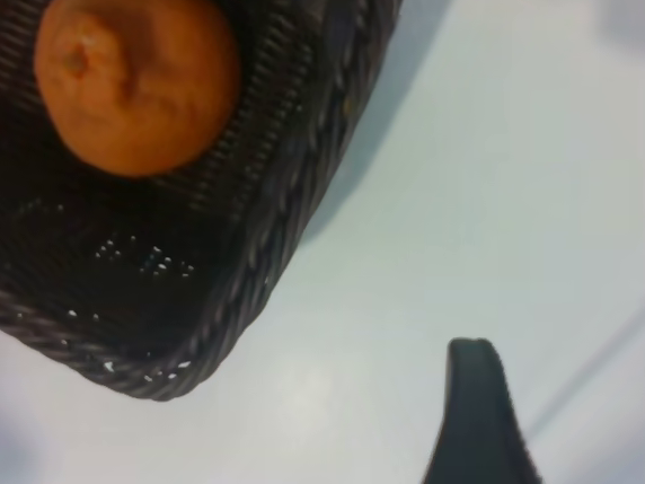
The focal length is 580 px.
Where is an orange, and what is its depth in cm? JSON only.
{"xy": [137, 67], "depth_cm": 21.8}
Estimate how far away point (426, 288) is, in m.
0.276
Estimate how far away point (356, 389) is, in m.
0.283
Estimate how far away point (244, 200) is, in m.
0.262
